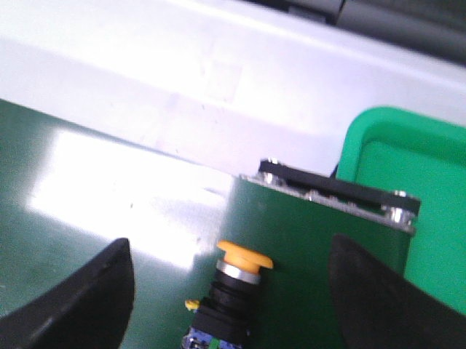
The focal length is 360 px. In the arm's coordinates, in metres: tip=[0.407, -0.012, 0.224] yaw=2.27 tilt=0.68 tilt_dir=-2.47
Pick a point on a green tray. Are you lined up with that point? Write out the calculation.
Green tray: at (397, 149)
Where the gripper would land if it went straight down: (235, 275)
Gap right in the image ≈ 0.154 m
Gap up in the image ≈ 0.113 m
Image right, in the arm's axes = (cos(yaw), sin(yaw)) = (cos(2.27), sin(2.27)) = (-0.644, 0.765)
Image up, in the arm's axes = (-sin(yaw), cos(yaw)) = (-0.765, -0.644)
Move = gap right * image right + gap up * image up = 0.154 * (-0.644, 0.765) + 0.113 * (-0.765, -0.644) = (-0.186, 0.045) m
Target = tip + move = (0.407, -0.012) + (-0.186, 0.045) = (0.221, 0.033) m
Length of the move = sqrt((-0.186)^2 + 0.045^2) = 0.191 m
Lined up (within 0.02 m)? 0.191 >= 0.02, so no
